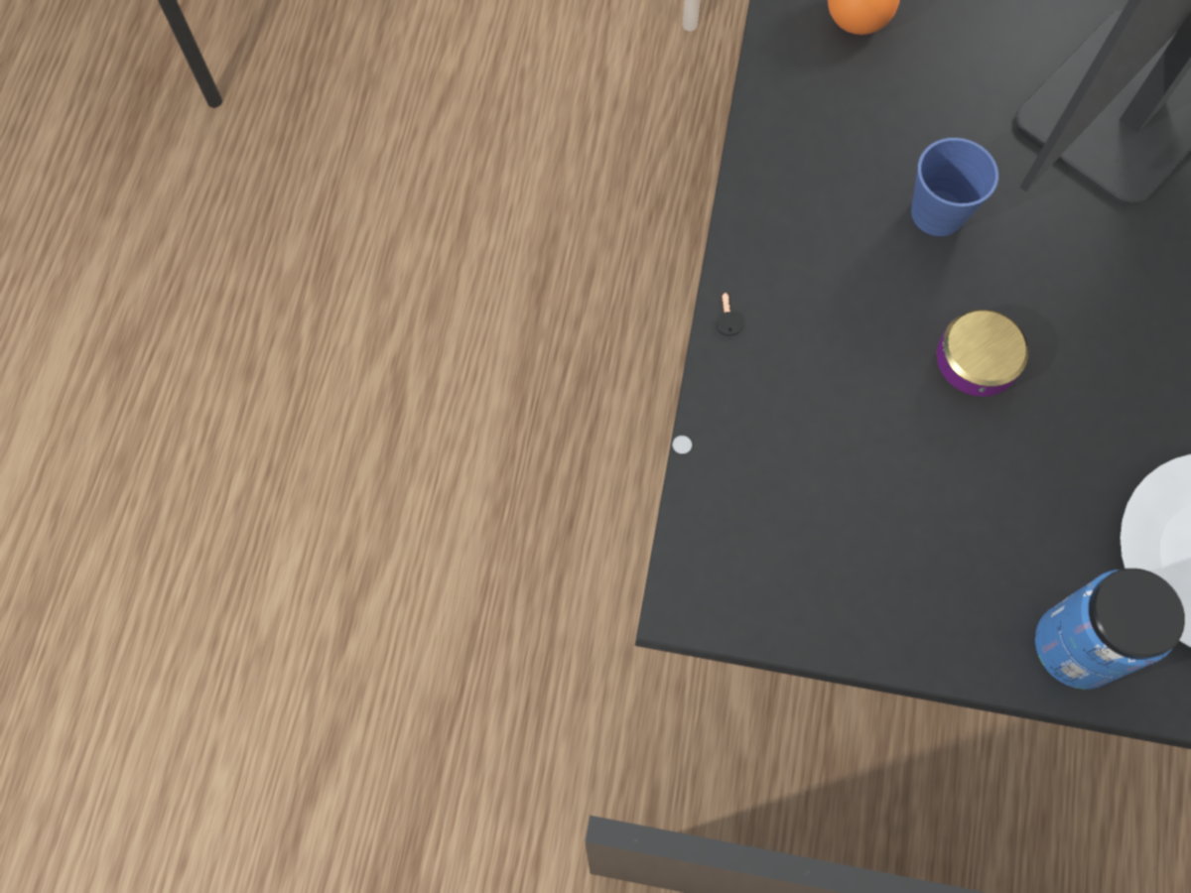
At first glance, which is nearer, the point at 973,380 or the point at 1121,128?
the point at 973,380

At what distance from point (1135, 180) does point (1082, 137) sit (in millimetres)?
74

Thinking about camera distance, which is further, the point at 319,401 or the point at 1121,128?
the point at 319,401

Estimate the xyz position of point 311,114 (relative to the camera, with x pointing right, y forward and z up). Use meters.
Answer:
(-0.510, 2.201, 0.596)

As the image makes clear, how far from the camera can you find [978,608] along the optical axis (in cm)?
116.7

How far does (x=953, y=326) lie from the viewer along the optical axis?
4.048 ft

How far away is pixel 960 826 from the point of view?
1767 mm

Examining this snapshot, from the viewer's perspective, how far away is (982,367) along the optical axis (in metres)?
1.218

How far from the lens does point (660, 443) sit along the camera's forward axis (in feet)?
6.485

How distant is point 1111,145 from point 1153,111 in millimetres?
53

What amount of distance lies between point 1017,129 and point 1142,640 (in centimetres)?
61.6

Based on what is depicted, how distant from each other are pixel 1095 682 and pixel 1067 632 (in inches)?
2.67

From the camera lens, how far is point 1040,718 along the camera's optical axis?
114.6 centimetres

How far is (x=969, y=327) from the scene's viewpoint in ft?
4.047

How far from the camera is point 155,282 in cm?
208.1

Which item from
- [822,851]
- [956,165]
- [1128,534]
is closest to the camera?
[1128,534]

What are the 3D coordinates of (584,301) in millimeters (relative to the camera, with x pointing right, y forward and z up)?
(-19, 2068, 245)
